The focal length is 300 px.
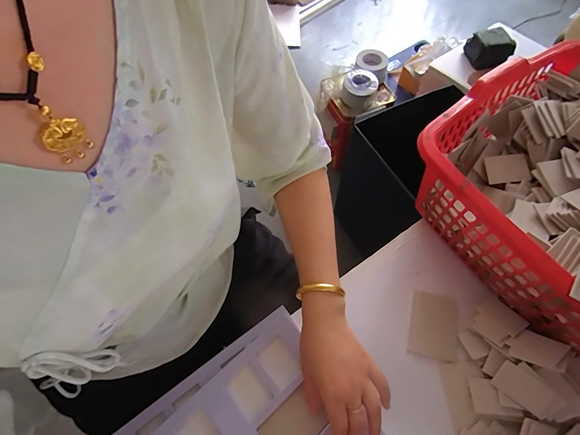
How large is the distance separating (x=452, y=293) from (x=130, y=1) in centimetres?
48.6

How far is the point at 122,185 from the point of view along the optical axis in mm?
203

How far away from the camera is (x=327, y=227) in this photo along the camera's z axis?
376mm

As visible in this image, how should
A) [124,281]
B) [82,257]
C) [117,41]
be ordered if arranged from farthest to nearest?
1. [124,281]
2. [82,257]
3. [117,41]

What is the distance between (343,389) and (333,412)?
28 millimetres

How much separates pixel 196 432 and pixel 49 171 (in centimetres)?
34.8

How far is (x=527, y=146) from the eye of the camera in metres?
0.438

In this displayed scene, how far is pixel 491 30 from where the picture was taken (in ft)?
3.723

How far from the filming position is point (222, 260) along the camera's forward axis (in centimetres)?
42.1

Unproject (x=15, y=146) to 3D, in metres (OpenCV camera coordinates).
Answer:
(-0.139, -0.036, 0.153)

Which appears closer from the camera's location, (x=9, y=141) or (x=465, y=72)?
(x=9, y=141)

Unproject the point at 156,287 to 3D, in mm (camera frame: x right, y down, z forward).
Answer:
(-113, 60, 256)

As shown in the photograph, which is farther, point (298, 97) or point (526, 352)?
point (526, 352)

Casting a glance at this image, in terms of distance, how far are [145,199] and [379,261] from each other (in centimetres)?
37.7

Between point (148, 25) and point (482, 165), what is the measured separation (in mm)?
473

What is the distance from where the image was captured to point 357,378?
0.336 metres

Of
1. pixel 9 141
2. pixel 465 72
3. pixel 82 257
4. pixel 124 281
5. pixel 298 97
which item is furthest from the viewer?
pixel 465 72

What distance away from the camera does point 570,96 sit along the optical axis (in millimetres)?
441

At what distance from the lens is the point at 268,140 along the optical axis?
33.5cm

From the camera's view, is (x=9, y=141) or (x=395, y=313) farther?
(x=395, y=313)

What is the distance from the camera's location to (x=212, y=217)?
27.6cm

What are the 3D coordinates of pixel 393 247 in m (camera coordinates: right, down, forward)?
(0.170, 0.050, 0.496)

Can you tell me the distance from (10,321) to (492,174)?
21.94 inches
